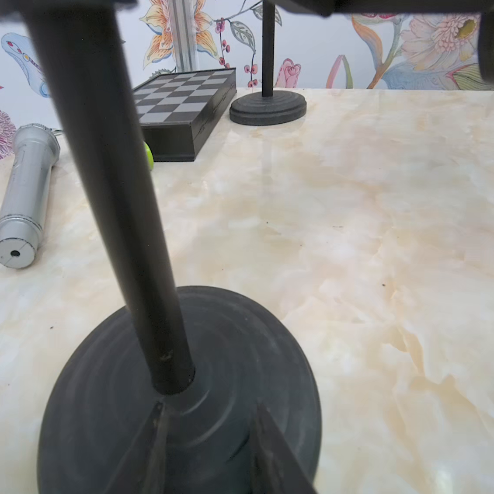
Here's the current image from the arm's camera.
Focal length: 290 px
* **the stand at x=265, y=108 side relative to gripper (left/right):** right
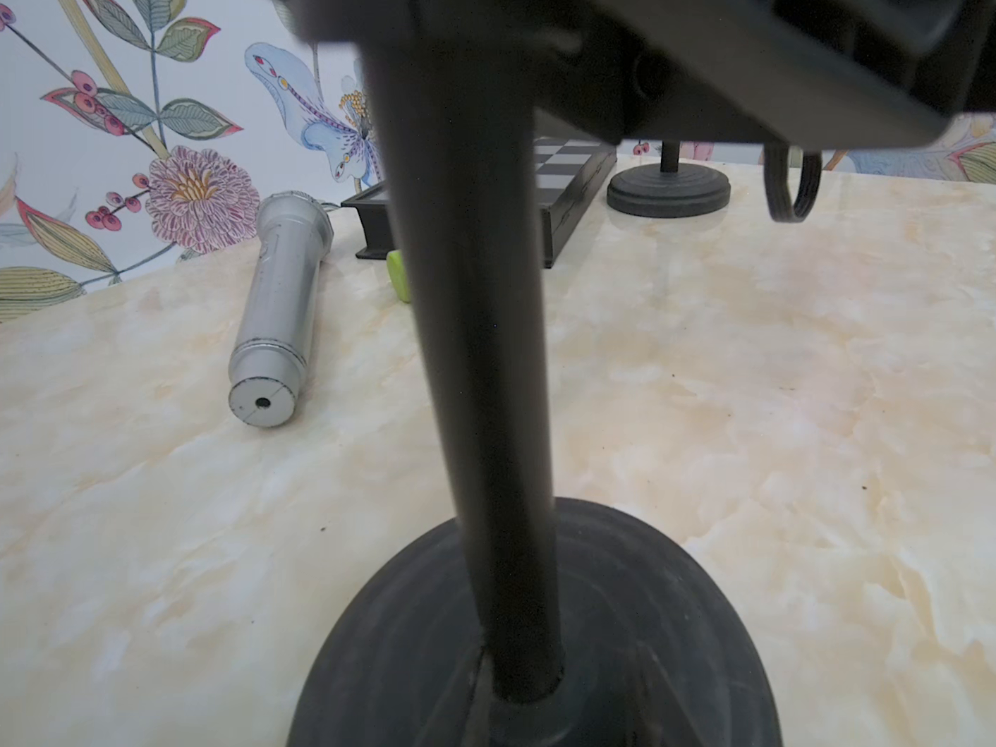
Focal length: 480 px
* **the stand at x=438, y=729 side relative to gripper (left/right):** left
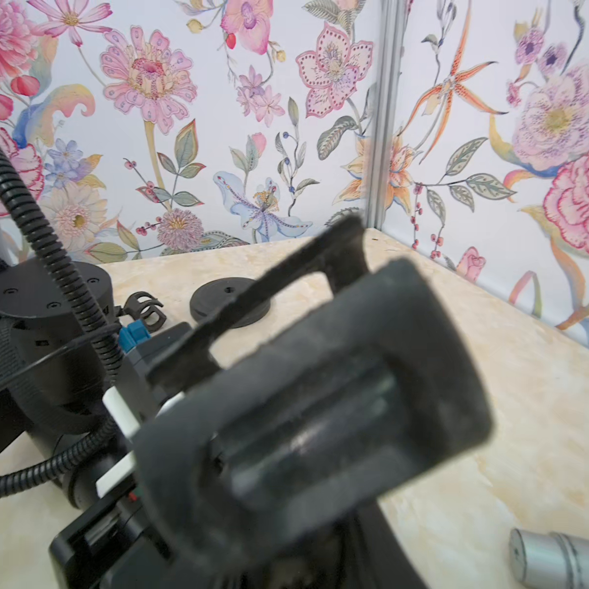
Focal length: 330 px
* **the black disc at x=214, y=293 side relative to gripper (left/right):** left
